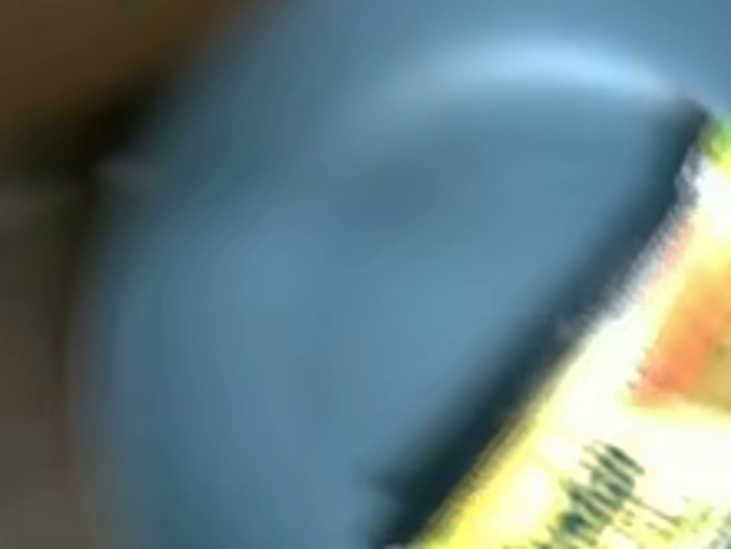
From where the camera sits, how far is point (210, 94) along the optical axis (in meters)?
0.217

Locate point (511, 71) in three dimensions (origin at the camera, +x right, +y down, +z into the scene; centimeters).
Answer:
(3.6, -5.0, 26.3)

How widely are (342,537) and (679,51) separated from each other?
0.138 metres

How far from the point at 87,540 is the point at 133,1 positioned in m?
0.130

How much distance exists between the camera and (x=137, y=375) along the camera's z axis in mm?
207

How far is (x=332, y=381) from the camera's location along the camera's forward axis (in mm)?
256

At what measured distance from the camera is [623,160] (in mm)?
270

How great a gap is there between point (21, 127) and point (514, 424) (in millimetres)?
139

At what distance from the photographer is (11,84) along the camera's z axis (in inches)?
10.30

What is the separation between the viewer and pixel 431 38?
0.809 ft

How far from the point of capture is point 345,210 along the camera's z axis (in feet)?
0.855

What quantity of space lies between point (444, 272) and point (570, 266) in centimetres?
3.2

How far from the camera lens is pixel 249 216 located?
9.46 inches

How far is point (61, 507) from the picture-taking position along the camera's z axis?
0.249 meters

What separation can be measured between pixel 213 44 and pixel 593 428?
130 millimetres

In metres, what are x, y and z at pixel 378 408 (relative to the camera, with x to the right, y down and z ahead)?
(0.003, 0.031, 0.257)

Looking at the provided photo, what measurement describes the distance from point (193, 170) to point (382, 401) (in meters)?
0.076

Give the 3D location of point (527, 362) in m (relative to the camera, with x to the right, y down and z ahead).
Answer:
(0.039, 0.021, 0.264)
